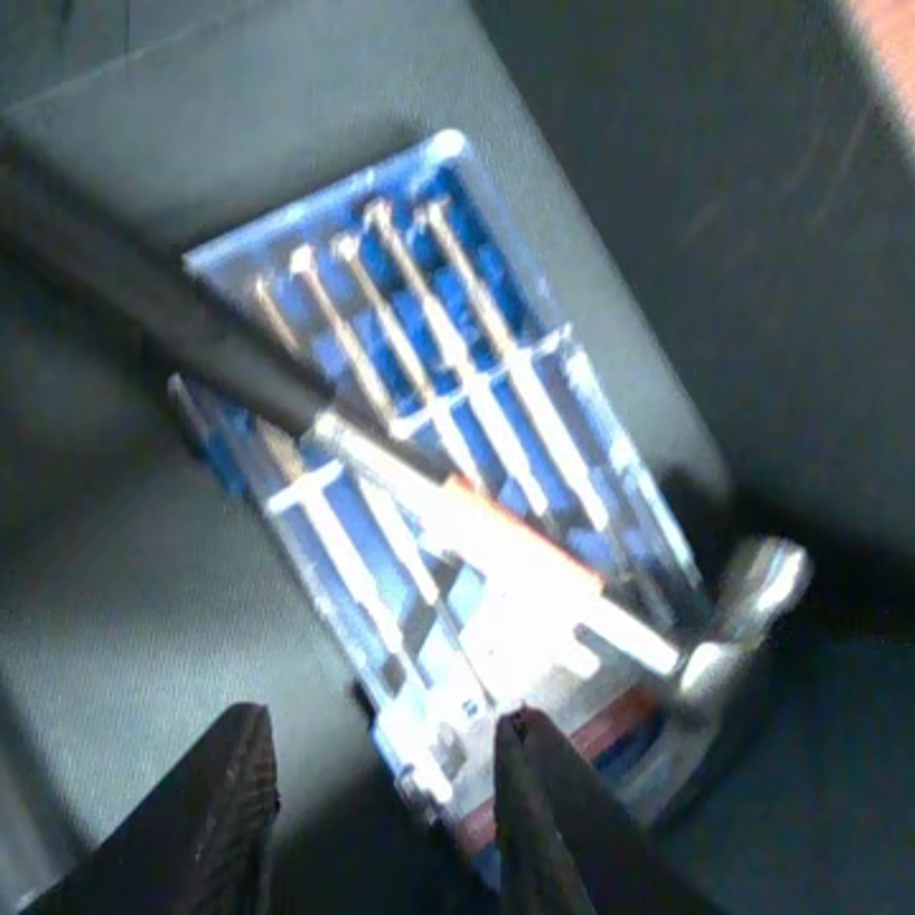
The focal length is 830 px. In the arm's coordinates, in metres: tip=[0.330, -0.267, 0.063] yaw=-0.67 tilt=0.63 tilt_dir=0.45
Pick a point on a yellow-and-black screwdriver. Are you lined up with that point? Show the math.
Yellow-and-black screwdriver: pixel (6, 834)
Where the gripper would land if it went straight down: (278, 667)
Offset right in the picture ≈ -0.047 m
Offset up in the picture ≈ -0.024 m
Picture right, in the arm's axes = (cos(yaw), sin(yaw)) = (cos(-0.67), sin(-0.67)) = (0.784, -0.621)
Picture up, in the arm's axes = (-sin(yaw), cos(yaw)) = (0.621, 0.784)
Move = offset right · picture right + offset up · picture up = -0.047 · (0.784, -0.621) + (-0.024) · (0.621, 0.784) = (-0.052, 0.010) m
Target = tip + move = (0.330, -0.267) + (-0.052, 0.010) = (0.278, -0.257) m
Distance to move = √((-0.052)² + 0.010²) = 0.053 m
Lined up (within 0.02 m)? 0.053 ≥ 0.02, so no
